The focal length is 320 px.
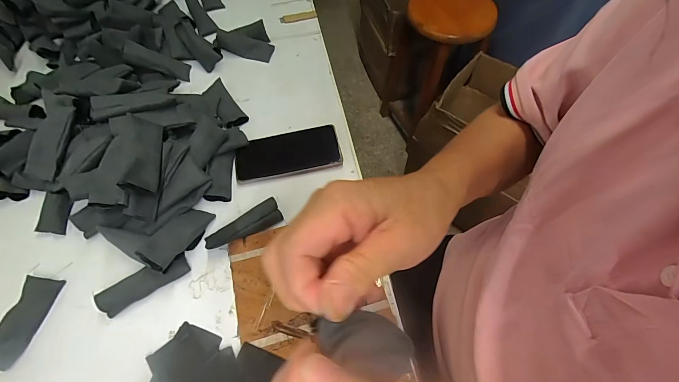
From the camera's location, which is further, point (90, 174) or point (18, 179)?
point (18, 179)

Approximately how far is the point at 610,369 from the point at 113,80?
62.9 cm

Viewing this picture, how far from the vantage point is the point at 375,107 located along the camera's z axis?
1546mm

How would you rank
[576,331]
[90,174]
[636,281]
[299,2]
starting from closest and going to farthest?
[636,281] → [576,331] → [90,174] → [299,2]

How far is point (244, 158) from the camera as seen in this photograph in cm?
49.1

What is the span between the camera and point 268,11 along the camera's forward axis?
676mm

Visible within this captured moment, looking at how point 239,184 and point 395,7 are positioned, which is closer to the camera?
point 239,184

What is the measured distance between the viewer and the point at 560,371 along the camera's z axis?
0.766ft

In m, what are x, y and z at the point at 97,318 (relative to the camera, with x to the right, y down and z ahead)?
(-0.299, 0.158, 0.397)

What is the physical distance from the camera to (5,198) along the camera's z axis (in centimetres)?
47.4

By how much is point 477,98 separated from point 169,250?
107.8cm

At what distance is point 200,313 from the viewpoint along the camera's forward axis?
39.9 centimetres

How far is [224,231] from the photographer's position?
42.6cm

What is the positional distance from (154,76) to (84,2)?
0.216m

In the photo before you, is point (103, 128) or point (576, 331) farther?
point (103, 128)

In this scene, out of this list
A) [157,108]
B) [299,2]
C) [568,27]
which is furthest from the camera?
[568,27]

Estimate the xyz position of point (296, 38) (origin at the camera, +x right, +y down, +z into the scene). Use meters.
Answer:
(-0.086, -0.308, 0.649)

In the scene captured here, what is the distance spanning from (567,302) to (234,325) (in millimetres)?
341

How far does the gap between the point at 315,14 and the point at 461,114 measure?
69.2 cm

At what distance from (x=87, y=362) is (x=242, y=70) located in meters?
0.496

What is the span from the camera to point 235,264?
1.362 feet

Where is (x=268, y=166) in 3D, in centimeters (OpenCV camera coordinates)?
(-10.8, -3.7, 48.7)

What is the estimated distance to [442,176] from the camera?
0.650 ft
